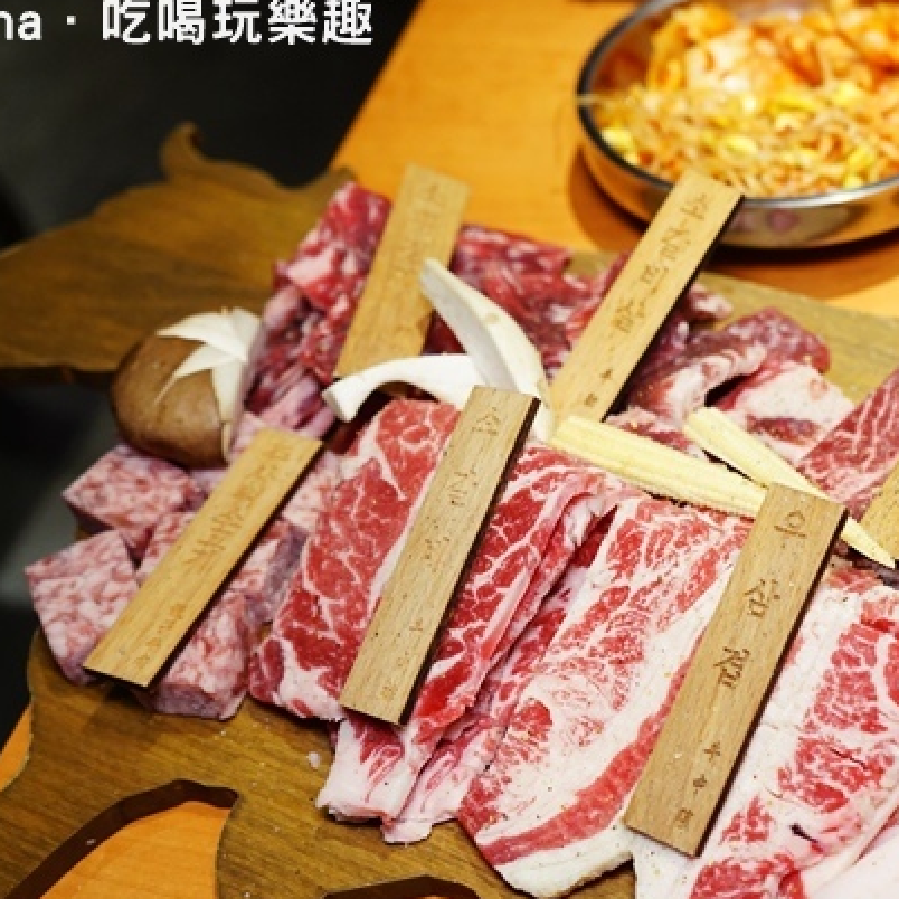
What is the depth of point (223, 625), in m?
0.52
